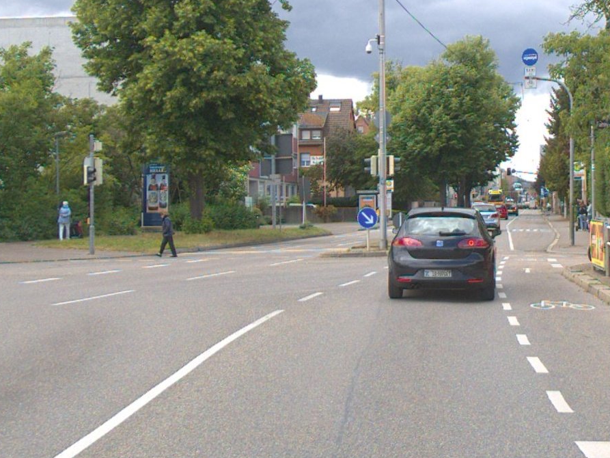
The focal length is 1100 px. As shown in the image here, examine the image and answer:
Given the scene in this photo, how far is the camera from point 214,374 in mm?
10078

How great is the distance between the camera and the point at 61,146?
51515 mm

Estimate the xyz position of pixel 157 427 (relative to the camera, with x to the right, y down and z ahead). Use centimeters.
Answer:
(-98, 127, 761)

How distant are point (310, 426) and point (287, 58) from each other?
4312 cm

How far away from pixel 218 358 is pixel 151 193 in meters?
46.2

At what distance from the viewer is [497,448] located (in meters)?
6.95

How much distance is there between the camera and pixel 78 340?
41.6 feet

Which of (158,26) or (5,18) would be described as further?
(5,18)

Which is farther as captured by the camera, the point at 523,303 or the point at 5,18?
the point at 5,18

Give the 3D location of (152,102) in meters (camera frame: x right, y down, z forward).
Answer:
(-6.69, -5.36, 49.78)

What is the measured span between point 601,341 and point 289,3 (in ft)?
127

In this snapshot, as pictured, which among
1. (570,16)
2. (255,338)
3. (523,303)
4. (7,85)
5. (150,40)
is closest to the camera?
(255,338)

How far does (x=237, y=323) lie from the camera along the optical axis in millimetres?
14133

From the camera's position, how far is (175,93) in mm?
44441

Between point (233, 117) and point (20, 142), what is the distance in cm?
903

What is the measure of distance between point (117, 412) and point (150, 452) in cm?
143

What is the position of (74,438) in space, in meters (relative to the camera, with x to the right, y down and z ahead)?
(-1.48, 1.29, 7.39)

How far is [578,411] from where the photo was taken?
324 inches

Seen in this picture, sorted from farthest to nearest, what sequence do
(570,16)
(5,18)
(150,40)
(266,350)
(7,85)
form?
(5,18) → (7,85) → (150,40) → (570,16) → (266,350)

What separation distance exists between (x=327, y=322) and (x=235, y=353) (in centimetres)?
316

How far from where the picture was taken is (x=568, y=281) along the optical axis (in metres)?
21.4

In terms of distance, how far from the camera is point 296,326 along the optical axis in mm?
13780

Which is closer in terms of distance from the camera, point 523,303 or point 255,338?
point 255,338
